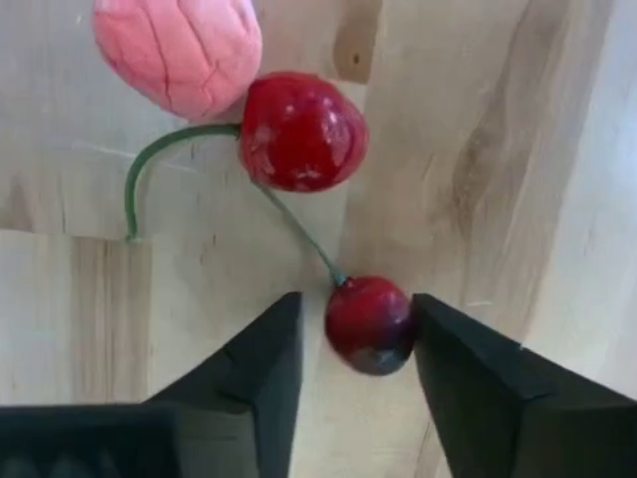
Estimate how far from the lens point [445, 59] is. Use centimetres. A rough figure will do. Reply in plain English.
The distance from the camera to point [445, 59] is 10 cm.

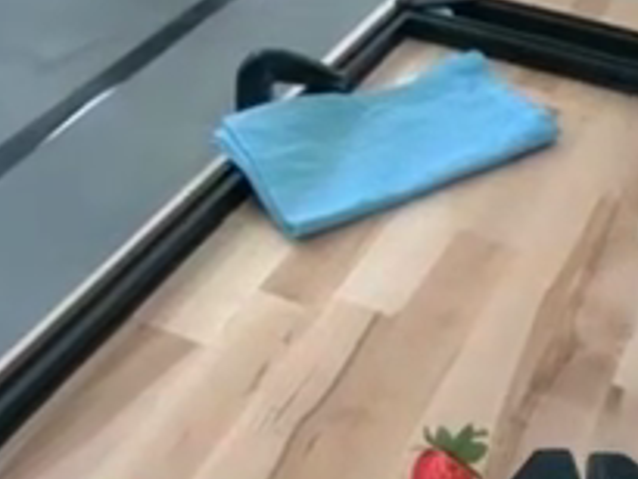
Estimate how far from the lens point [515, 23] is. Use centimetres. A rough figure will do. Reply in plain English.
The distance from the camera to point [515, 23] is 77 cm.

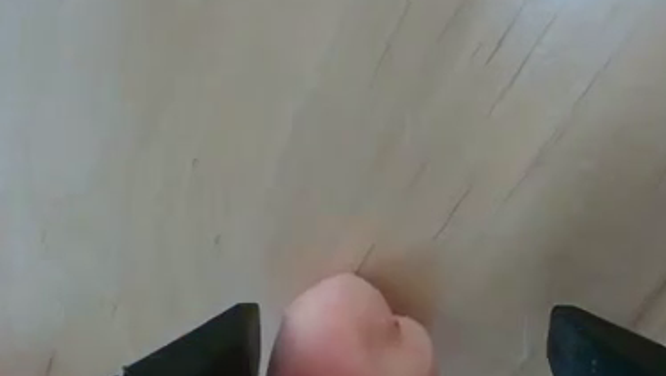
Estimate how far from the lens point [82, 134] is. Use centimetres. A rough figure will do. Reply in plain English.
The distance from the camera to point [82, 134] is 10 cm.

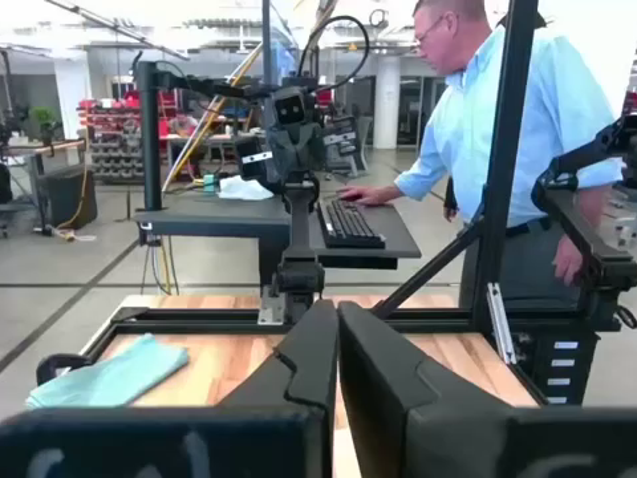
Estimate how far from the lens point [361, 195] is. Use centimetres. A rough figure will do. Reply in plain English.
The distance from the camera to point [361, 195] is 130 cm.

